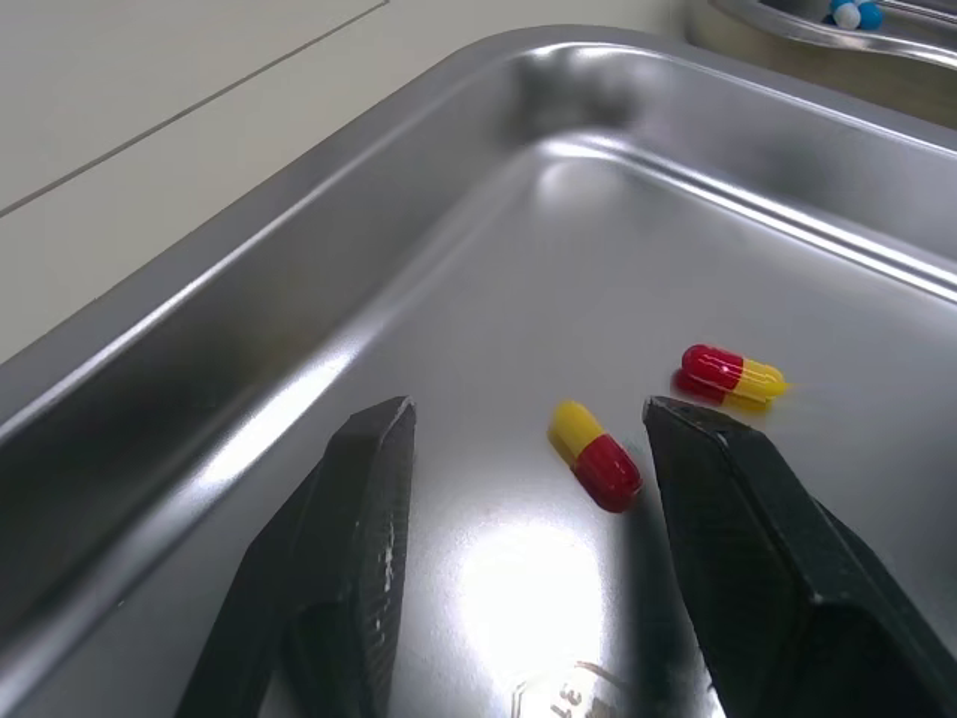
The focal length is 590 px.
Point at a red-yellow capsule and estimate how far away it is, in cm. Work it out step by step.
Location: (600, 462)
Edge pixels: (558, 407), (630, 503)
Apparent size = √((630 − 558)² + (503 − 407)²) = 120 px
Physical size ≈ 2.1 cm
Depth = focal length × physical size / apparent size = 590 × 2.1 / 120 = 10.3 cm
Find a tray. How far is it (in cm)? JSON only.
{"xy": [579, 202], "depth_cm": 14.7}
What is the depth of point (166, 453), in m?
0.093
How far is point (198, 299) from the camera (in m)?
0.091
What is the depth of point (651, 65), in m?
0.147
